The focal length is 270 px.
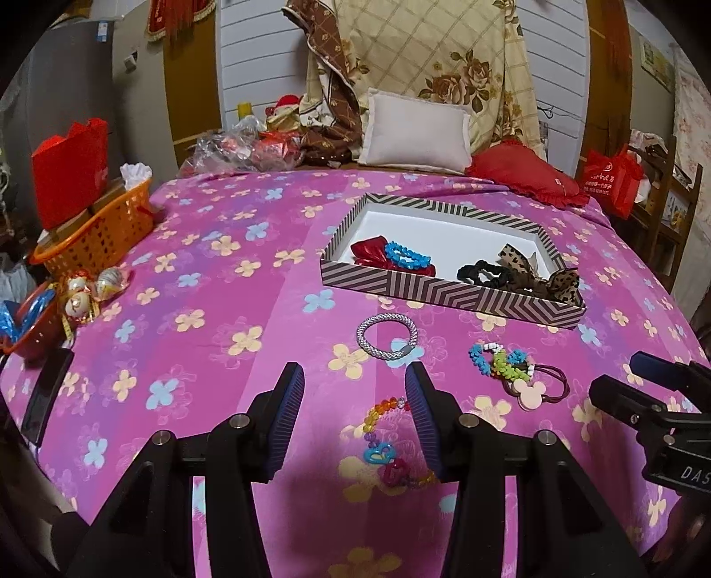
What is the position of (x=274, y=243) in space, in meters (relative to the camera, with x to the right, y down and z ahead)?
(-0.125, -0.085, 0.403)

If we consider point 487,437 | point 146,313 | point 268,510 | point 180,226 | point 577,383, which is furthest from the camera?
point 180,226

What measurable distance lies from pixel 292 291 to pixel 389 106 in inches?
36.57

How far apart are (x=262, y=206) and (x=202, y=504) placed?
52.5cm

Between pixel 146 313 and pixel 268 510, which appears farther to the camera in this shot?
pixel 146 313

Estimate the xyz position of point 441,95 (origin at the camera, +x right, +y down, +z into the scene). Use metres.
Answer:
(0.345, -0.813, 0.833)

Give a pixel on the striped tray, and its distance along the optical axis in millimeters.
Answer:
(448, 291), 280 millimeters

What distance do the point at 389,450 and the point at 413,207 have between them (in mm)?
391

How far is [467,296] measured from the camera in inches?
10.90

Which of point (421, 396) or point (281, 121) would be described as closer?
point (421, 396)

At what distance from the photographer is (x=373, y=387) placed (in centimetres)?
22.3

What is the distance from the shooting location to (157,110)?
0.910 meters

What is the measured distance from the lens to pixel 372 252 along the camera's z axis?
1.095ft

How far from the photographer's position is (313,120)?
0.842 m

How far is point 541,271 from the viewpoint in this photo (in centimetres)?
34.9

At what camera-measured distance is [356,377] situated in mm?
232

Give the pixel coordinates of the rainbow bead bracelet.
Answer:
(386, 445)

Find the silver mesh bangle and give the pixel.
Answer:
(387, 336)

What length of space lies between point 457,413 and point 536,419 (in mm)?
181

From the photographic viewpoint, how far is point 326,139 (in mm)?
831
